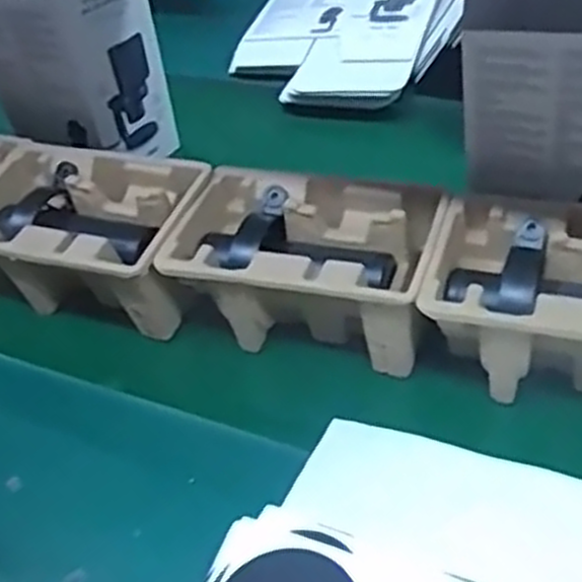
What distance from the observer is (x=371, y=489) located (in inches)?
22.84

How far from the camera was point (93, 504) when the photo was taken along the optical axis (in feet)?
2.07

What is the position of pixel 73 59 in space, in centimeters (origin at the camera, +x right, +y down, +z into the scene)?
(-22.6, -24.2, 83.0)

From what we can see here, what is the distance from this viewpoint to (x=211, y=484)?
0.61 m

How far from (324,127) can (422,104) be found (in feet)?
0.42

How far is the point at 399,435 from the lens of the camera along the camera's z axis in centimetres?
62.1

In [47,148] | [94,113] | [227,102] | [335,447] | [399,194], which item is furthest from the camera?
[227,102]

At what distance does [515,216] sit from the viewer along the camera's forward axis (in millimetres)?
645

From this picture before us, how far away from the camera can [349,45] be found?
107.0 centimetres

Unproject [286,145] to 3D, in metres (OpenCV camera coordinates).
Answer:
(-0.006, -0.203, 1.102)

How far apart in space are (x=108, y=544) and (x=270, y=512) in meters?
0.13

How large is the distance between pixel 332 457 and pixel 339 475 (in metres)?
0.02

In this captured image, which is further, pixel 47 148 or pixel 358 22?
pixel 358 22

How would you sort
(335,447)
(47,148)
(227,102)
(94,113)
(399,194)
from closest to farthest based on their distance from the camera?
(335,447) → (399,194) → (47,148) → (94,113) → (227,102)

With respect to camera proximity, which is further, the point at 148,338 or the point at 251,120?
the point at 251,120

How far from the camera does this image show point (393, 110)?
3.200 feet

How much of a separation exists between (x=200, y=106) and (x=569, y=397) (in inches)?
25.10

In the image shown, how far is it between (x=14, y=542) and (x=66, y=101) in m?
0.47

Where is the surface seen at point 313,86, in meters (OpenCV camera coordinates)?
(0.030, -0.268, 1.036)

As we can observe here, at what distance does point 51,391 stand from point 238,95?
51.4 cm

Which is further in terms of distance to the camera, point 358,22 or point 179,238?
point 358,22

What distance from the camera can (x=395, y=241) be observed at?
68.5 centimetres

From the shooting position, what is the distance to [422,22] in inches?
42.39
